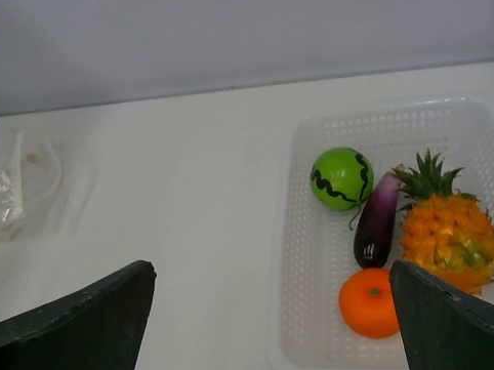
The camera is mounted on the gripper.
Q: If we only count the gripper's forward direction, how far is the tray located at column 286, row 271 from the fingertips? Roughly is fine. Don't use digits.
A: fifteen centimetres
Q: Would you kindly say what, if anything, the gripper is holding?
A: The gripper is not holding anything; its jaws are open and apart.
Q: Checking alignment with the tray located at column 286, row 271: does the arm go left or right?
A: right
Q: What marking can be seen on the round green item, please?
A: Dark wavy stripes
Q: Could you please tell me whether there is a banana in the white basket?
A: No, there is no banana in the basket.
